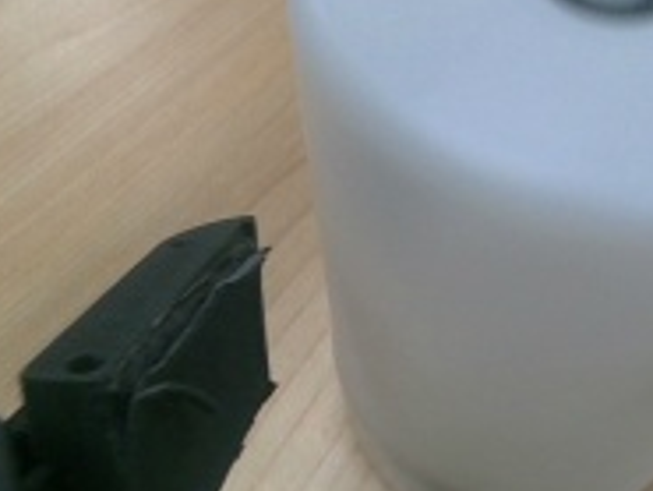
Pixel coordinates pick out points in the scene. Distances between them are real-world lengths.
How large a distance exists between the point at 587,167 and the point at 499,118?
11mm

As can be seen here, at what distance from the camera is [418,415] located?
133mm

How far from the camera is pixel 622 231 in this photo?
0.255 feet

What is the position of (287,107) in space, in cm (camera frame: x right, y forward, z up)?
(-1.1, 24.5, 4.3)

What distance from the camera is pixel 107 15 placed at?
0.27 m

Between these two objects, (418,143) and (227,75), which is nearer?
(418,143)

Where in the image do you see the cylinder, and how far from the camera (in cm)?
(605, 164), 7.8 cm

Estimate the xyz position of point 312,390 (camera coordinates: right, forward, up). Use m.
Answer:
(-0.002, 0.192, -0.035)

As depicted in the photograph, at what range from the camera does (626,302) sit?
8.6 cm

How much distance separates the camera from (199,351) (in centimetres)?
8.4

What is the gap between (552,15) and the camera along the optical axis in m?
0.09

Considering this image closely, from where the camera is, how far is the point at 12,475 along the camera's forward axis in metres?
0.07

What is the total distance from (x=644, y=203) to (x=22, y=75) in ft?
0.75

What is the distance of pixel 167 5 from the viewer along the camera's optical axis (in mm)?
275

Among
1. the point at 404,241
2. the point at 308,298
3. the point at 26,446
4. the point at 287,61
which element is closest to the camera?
the point at 26,446

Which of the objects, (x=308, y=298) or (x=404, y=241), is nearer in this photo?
(x=404, y=241)
